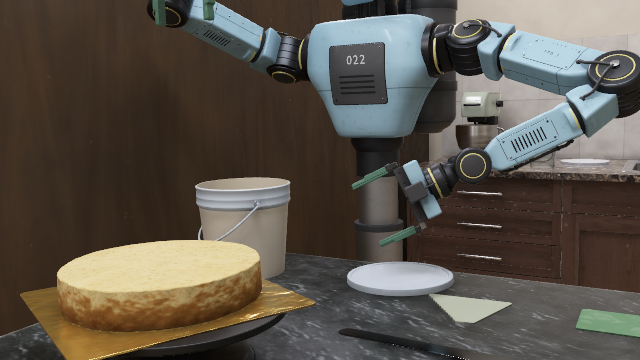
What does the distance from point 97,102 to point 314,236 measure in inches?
44.68

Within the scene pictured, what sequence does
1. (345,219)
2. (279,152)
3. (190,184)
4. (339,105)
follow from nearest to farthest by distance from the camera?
(339,105), (190,184), (279,152), (345,219)

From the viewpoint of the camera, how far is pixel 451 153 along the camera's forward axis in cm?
342.7

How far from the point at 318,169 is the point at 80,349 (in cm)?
177.3

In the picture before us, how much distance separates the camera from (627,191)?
2491 millimetres

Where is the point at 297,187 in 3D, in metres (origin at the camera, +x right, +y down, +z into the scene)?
(-0.083, 0.028, 2.277)

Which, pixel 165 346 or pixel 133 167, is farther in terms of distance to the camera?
pixel 133 167

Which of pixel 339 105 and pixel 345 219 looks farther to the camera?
pixel 345 219

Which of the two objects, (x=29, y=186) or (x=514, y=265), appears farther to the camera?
(x=514, y=265)

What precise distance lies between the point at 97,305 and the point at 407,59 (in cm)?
86.5

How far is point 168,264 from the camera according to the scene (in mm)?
818

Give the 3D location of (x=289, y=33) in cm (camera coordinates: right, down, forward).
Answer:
(-10.9, -52.3, 219.0)

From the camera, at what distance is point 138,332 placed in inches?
28.07

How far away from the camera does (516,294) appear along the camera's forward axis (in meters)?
1.084

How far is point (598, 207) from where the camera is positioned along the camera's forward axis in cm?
254.5

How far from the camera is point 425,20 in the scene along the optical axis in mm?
1357

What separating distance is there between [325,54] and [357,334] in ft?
2.398

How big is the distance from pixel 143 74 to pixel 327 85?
0.506 meters

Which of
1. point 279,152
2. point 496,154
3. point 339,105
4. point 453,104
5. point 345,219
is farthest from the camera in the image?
point 345,219

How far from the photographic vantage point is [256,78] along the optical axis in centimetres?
202.8

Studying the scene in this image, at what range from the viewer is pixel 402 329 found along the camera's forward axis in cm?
93.3

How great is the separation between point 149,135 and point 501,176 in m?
1.643

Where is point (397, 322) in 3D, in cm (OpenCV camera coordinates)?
(12.2, 22.4, 96.3)
